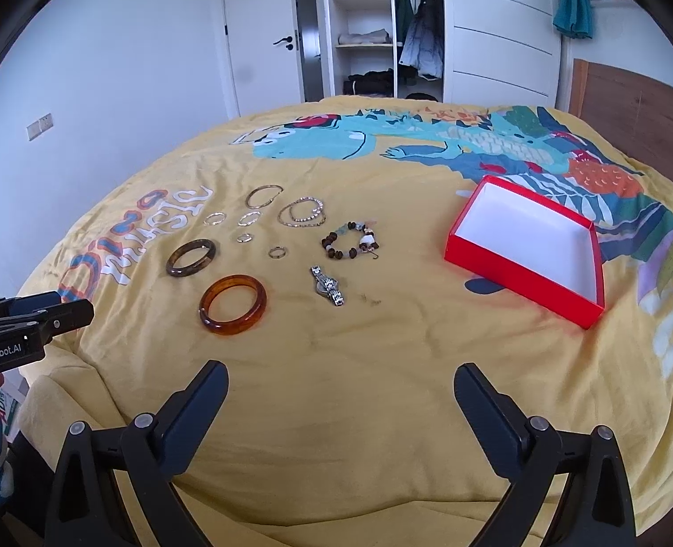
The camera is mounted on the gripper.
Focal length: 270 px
Pixel (515, 323) — depth? Answer in centimeters. Leave out the unit. 22.5
Estimate depth: pixel (371, 357). Answer in centimeters. Leave out the unit. 21.9
Not the pixel distance, the real one: how far is pixel (160, 364) from pixel (166, 173)? Answer in centimeters. Leave out the unit. 64.1
How far would I have to move to get from pixel (196, 148) to pixel (371, 357) in a straight line? Answer in centimeters. Leave out the unit. 91.4
Pixel (160, 364) vs pixel (279, 472): is the first one farther from the camera? Reply YES or NO. YES
